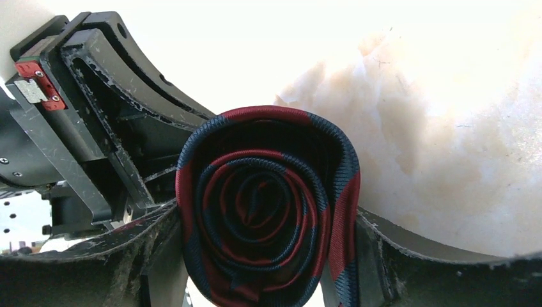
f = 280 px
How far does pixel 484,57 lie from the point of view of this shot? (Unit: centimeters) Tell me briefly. The camera is separated from pixel 484,57 by 9.2 cm.
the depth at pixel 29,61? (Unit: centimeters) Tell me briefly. The distance from the camera to pixel 29,61 is 9.6 cm.
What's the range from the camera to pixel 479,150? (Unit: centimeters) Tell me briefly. The depth of pixel 479,150 is 9.5 cm.
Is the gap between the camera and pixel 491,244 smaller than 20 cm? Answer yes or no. yes
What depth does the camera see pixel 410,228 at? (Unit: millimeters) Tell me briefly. Looking through the camera, pixel 410,228 is about 116 mm away.
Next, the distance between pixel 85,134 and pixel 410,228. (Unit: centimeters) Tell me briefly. Between pixel 85,134 and pixel 410,228, the distance is 14.4 cm.
